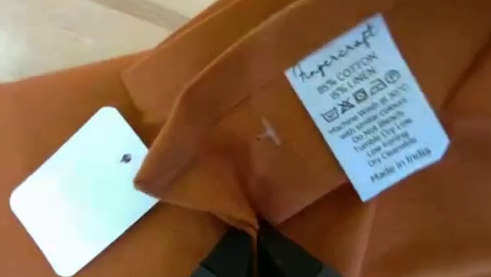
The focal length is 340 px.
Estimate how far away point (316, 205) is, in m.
0.110
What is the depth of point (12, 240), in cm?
12.7
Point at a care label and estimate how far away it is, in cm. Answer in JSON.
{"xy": [369, 102], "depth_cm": 9.6}
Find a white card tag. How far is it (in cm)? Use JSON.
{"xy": [84, 190], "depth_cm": 11.6}
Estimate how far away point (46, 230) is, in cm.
11.9
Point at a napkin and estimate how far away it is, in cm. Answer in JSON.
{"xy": [239, 204], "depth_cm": 10.3}
